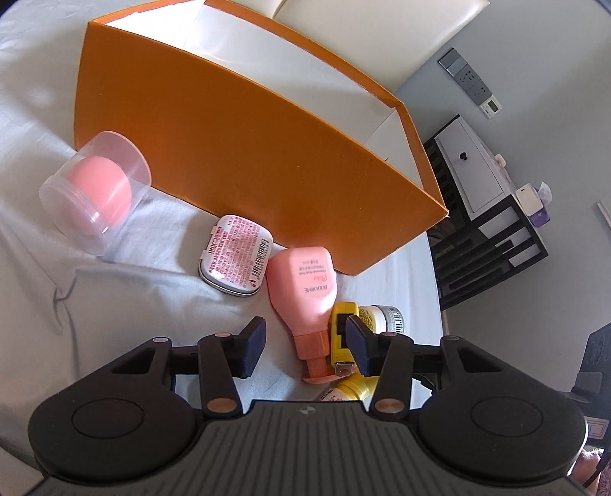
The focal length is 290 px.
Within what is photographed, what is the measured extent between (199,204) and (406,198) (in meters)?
0.157

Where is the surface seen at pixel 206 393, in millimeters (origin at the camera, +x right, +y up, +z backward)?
(-26, -36, -65)

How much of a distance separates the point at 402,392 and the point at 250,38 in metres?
0.373

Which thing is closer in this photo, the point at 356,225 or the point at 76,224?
the point at 76,224

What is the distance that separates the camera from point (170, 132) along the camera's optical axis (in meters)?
0.161

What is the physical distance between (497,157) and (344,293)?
1.011 meters

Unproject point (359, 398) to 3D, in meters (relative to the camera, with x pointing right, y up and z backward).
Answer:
(0.040, -0.108, -0.193)

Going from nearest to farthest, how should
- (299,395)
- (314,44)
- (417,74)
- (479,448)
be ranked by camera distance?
(479,448), (299,395), (314,44), (417,74)

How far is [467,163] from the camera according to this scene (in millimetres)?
782

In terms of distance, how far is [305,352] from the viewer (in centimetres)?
20.2

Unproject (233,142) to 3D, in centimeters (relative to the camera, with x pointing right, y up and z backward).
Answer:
(-4.6, 7.1, -16.7)

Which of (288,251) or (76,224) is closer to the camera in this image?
(76,224)

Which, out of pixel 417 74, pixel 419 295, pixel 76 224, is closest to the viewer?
pixel 76 224

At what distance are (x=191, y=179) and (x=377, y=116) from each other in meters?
0.270

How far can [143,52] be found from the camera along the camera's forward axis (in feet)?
0.374

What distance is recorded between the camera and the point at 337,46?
70.2 centimetres

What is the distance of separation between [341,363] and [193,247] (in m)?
0.139

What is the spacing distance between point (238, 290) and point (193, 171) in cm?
9.1

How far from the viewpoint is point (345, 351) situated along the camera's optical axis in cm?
19.5

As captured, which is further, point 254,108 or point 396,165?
point 396,165

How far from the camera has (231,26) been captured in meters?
0.254

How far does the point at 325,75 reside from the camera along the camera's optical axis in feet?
1.005

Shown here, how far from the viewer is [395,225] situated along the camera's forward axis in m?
0.214
